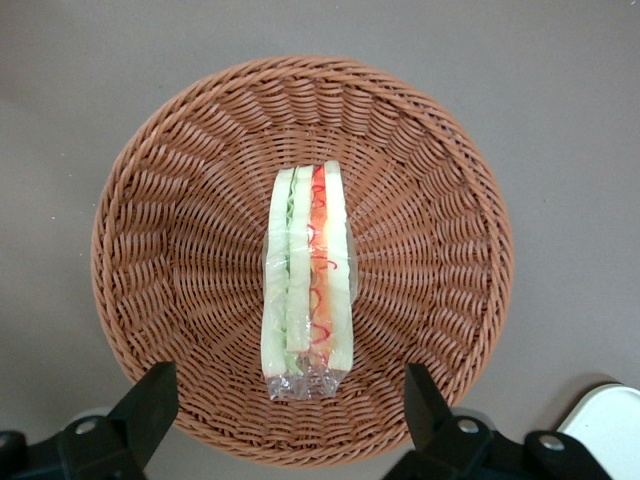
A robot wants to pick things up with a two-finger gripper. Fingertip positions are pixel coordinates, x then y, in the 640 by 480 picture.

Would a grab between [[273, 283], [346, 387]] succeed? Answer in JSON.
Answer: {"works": false, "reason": "slips"}

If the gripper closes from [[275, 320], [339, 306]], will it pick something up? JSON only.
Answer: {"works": false, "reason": "too_narrow"}

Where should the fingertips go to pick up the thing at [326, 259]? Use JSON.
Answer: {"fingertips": [[251, 325], [363, 301]]}

